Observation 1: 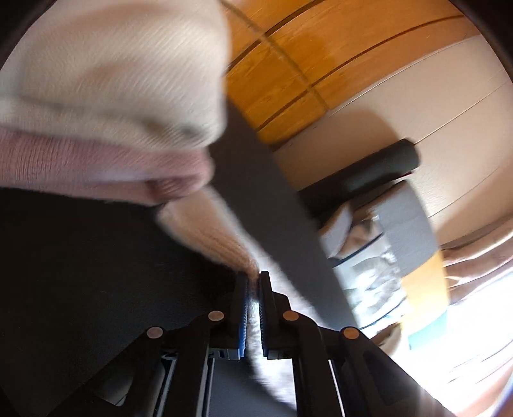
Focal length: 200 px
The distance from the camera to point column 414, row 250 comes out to 668 mm.
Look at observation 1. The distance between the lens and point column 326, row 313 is 275 mm.
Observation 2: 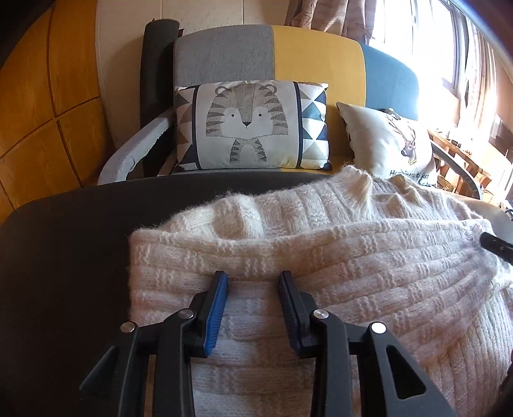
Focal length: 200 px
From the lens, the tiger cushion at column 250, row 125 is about 541 mm away.
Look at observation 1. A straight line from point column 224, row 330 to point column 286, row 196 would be 304 mm long.
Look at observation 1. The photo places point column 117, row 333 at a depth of 86 mm.
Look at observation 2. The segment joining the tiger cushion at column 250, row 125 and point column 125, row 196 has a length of 439 mm.
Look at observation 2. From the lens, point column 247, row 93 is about 513 mm away.
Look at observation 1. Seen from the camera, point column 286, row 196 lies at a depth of 351 mm.
